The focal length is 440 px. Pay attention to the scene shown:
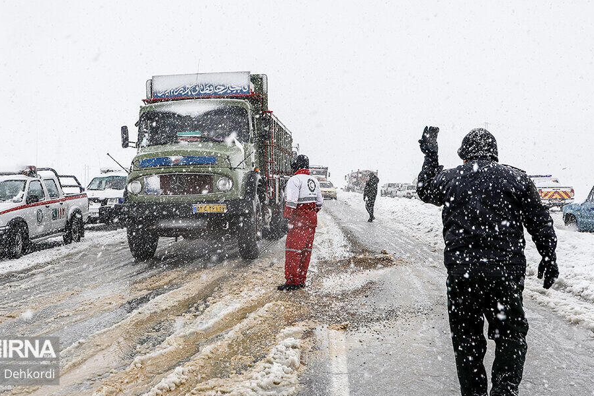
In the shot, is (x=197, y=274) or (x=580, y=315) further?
(x=197, y=274)

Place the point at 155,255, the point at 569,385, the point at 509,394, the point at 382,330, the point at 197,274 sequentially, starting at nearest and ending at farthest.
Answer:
the point at 509,394 < the point at 569,385 < the point at 382,330 < the point at 197,274 < the point at 155,255

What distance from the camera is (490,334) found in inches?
109

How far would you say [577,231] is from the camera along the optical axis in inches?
513

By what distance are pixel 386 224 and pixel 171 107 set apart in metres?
10.4

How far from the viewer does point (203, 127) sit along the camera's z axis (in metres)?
9.13

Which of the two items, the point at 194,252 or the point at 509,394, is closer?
the point at 509,394

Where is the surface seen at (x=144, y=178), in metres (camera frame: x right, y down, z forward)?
(-2.83, -0.35, 8.44)

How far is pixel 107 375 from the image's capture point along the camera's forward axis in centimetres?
355

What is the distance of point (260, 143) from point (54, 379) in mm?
7090

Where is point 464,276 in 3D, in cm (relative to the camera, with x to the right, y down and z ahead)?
(107, 50, 278)

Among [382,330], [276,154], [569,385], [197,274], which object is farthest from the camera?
[276,154]

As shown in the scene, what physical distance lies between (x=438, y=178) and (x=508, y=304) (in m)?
0.94

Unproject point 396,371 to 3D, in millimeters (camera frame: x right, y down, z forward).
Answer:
(831, 1444, 3623)

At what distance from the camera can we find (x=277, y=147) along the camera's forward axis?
39.1ft

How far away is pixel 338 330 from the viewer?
15.2 feet

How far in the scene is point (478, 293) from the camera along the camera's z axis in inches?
108

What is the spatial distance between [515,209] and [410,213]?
18709 mm

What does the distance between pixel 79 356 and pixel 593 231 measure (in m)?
13.0

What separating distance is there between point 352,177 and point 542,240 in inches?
2411

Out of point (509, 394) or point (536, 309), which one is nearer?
point (509, 394)

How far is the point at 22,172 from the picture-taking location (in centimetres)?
1067

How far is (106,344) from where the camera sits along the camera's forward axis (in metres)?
4.23
